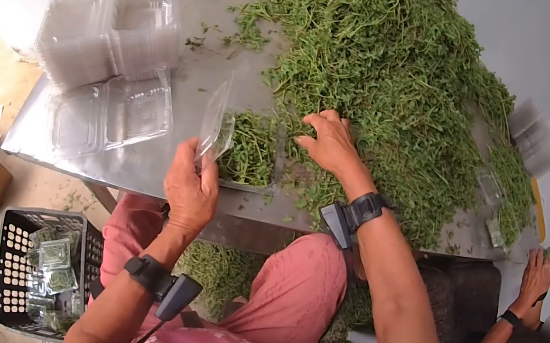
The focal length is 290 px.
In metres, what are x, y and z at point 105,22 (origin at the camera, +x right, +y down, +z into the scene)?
(-0.248, -0.226, 0.340)

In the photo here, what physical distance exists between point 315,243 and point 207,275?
79.6 cm

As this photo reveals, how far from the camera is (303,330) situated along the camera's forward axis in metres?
0.40

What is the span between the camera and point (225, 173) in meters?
0.41

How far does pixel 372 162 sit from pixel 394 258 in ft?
0.76

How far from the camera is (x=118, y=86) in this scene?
0.44m

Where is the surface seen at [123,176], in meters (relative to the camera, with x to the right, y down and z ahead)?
(-0.227, 0.009, 0.397)

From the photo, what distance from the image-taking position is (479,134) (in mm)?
733

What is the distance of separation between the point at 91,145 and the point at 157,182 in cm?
12.3

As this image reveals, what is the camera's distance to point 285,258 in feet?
1.50

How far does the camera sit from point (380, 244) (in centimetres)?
36.9

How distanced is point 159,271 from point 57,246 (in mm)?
822

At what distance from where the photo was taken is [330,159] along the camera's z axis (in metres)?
0.42

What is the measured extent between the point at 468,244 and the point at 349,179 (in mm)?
410

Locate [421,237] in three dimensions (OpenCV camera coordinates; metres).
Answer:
(0.280, 0.124, 0.495)

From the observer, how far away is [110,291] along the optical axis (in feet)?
0.96

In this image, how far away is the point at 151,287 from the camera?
322 millimetres
